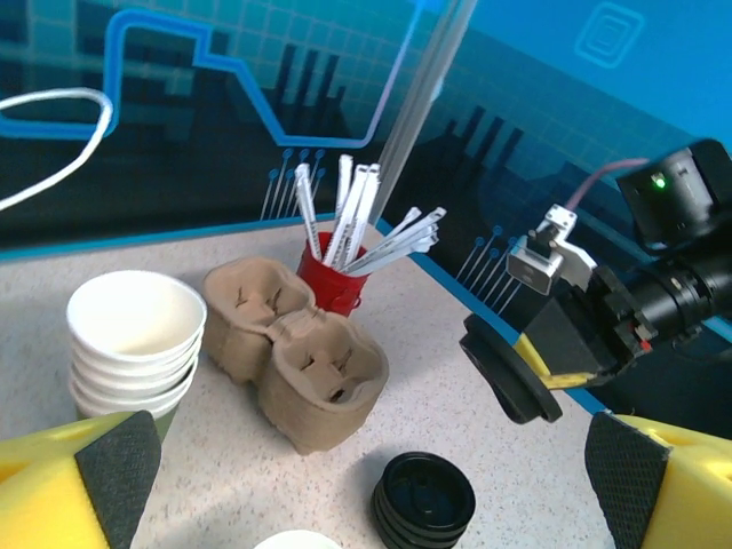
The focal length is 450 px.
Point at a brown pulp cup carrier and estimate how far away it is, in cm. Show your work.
Position in the image: (318, 371)
Endpoints: (216, 268), (362, 424)
Size in the image = sqrt((362 - 216)**2 + (424 - 268)**2) = 214 px
Actual size ~ 22.1 cm
Distance = focal length * actual size / size in the image = 450 * 22.1 / 214 = 46.5 cm
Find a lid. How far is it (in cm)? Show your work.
Position in the image: (428, 492)
Endpoints: (384, 473), (471, 516)
Size in the image = sqrt((471 - 384)**2 + (516 - 473)**2) = 97 px
Actual size ~ 8.7 cm
Distance = focal length * actual size / size in the image = 450 * 8.7 / 97 = 40.4 cm
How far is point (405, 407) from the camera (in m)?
0.572
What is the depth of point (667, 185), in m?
0.318
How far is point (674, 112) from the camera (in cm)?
62.0
